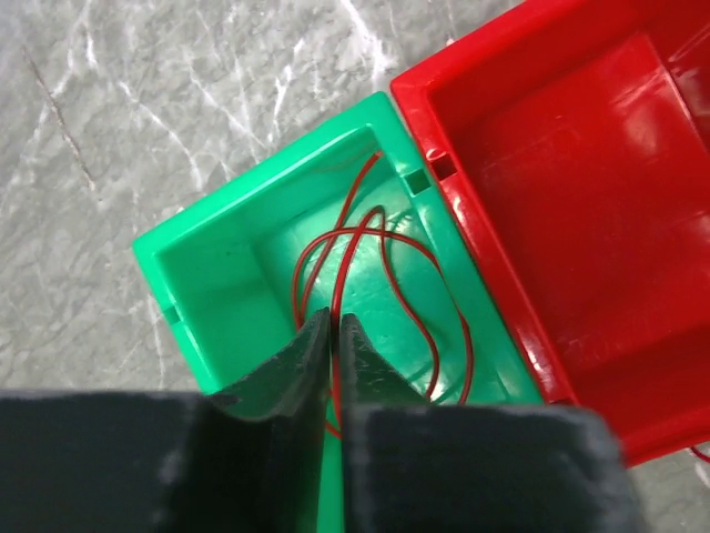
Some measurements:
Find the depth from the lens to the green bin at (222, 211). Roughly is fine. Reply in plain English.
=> It's about 17 centimetres away.
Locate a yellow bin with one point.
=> I'd need a view that shows the yellow bin, and this one doesn't.
